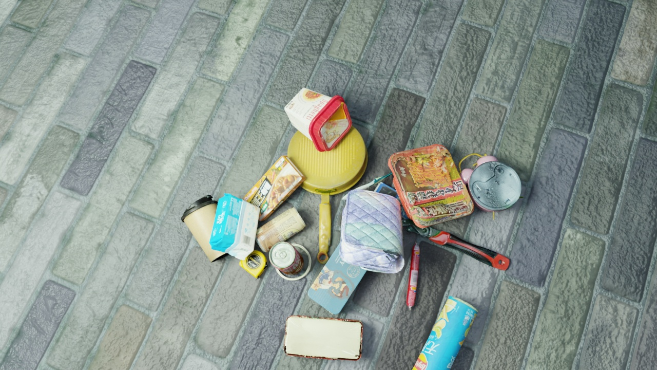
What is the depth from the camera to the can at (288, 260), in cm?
102.4
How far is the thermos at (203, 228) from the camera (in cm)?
110.4
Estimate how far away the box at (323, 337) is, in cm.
102.4
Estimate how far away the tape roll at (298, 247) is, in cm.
110.4
